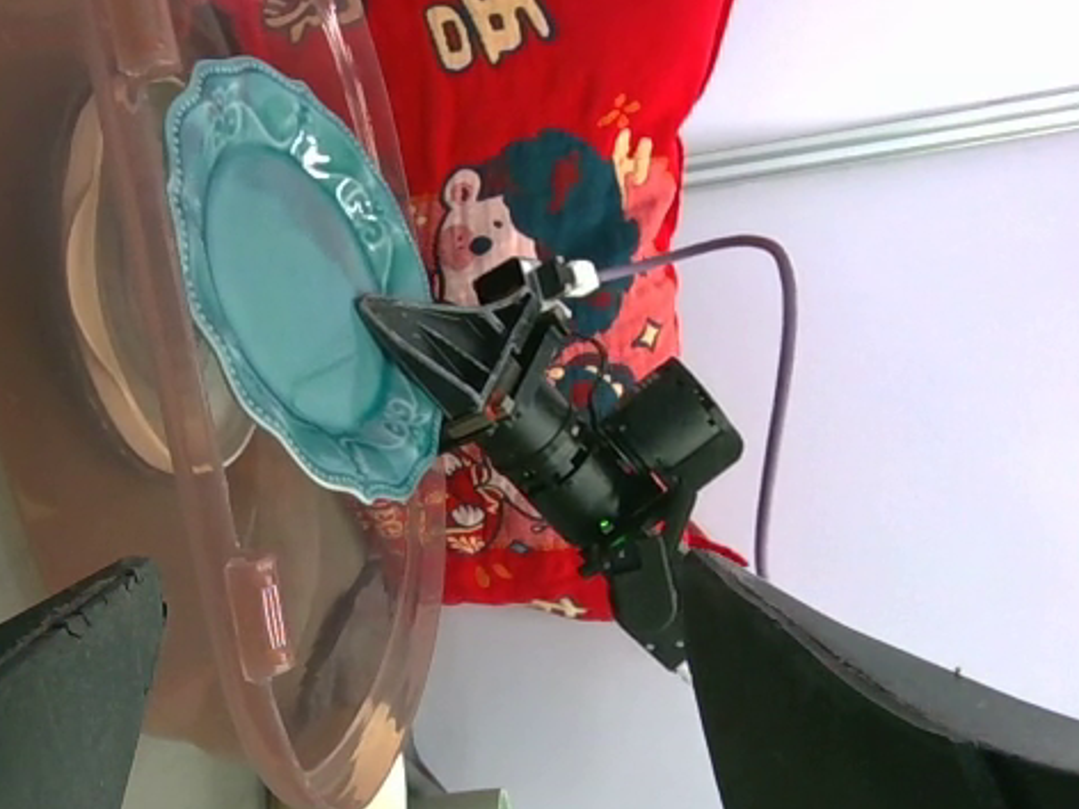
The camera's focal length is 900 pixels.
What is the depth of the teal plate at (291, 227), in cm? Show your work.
Physical size: about 20.1 cm
Edges: (217, 63), (392, 500)
Apparent size = sqrt((392 - 217)^2 + (500 - 63)^2) = 471 px
Distance = focal length * physical size / apparent size = 900 * 20.1 / 471 = 38.4 cm
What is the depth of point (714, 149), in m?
0.914
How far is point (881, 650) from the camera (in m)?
0.099
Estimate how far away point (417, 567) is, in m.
0.525
